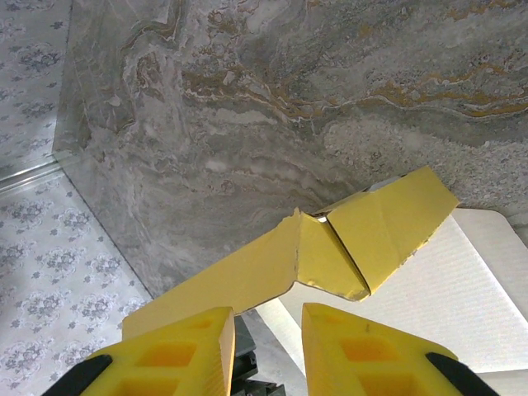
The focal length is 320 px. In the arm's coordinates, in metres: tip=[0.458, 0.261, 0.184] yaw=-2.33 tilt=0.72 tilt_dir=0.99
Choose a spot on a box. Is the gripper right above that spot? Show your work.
Box: pixel (388, 218)
Where the gripper would land: (325, 262)
Error right in the picture ≈ 0.003 m
Error up in the picture ≈ -0.007 m (measured in the arm's xy plane; from this camera angle, the point appears above the landing spot)
Picture right, in the arm's axes = (cos(yaw), sin(yaw)) = (cos(-2.33), sin(-2.33)) = (-0.688, -0.725)
Picture up, in the arm's axes = (-sin(yaw), cos(yaw)) = (0.725, -0.688)
Move = error right × picture right + error up × picture up = 0.003 × (-0.688, -0.725) + (-0.007) × (0.725, -0.688) = (-0.007, 0.003) m
Goal = tip + move = (0.458, 0.261) + (-0.007, 0.003) = (0.451, 0.264) m
Length of the move = √((-0.007)² + 0.003²) = 0.008 m
Lined up (within 0.02 m)? 0.008 < 0.02, so yes
